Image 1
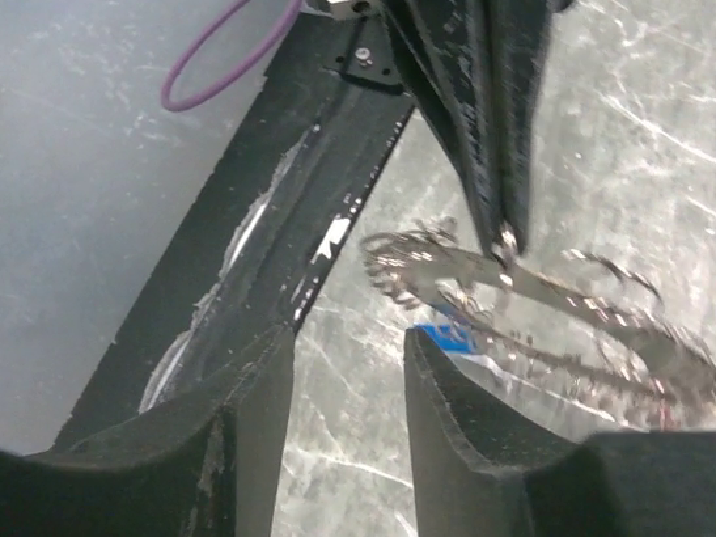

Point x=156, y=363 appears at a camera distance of 379 millimetres.
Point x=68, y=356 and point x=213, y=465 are 372 millimetres apart.
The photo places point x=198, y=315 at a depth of 383 millimetres.
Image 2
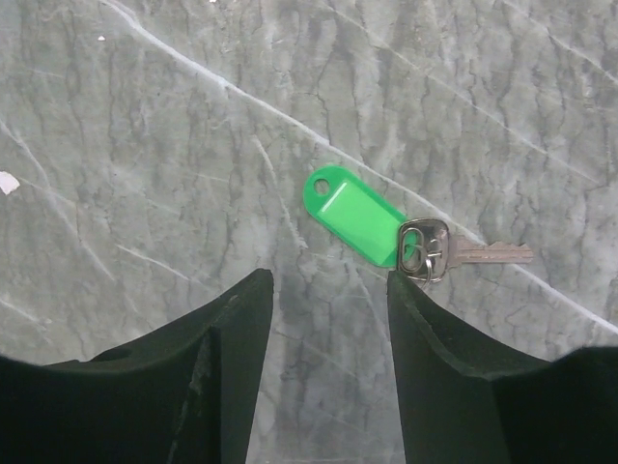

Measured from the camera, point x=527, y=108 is 146 millimetres away.
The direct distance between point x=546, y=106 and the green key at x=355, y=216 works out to 80 millimetres.
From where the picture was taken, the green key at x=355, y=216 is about 158 millimetres away.
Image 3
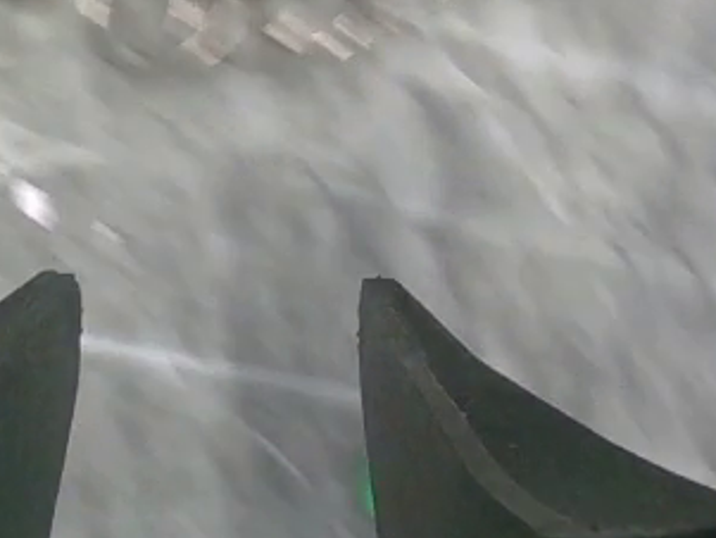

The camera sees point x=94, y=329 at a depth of 206 millimetres.
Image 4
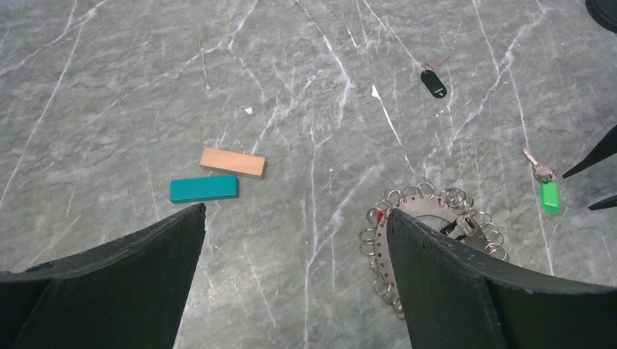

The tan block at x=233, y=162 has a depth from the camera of 377 millimetres.
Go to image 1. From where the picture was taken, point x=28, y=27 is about 544 millimetres away.
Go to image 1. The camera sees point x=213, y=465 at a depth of 76 millimetres.
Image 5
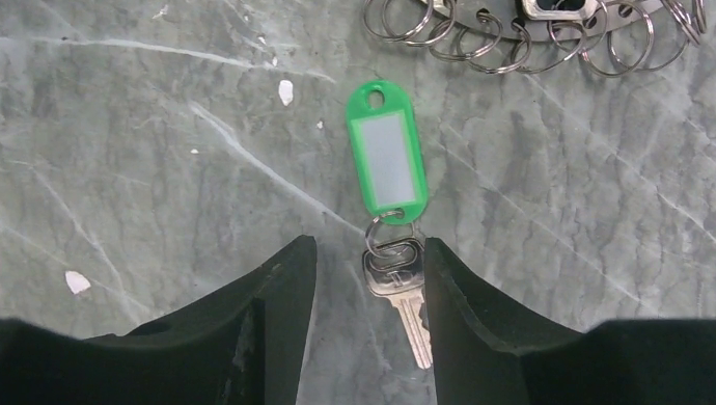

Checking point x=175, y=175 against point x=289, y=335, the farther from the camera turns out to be point x=175, y=175.
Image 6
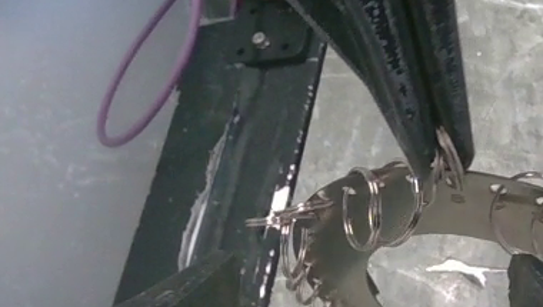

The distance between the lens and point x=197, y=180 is 461 millimetres.
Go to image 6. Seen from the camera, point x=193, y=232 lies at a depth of 440 millimetres.
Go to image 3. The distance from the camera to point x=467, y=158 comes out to 198 millimetres.
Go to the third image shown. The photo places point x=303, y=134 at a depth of 195 millimetres.
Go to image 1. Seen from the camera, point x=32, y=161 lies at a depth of 477 millimetres.
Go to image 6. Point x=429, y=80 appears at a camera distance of 129 millimetres.
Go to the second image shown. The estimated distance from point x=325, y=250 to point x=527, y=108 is 92 millimetres.
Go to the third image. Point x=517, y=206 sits 201 millimetres from the camera.
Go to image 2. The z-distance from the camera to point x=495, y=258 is 158 millimetres.
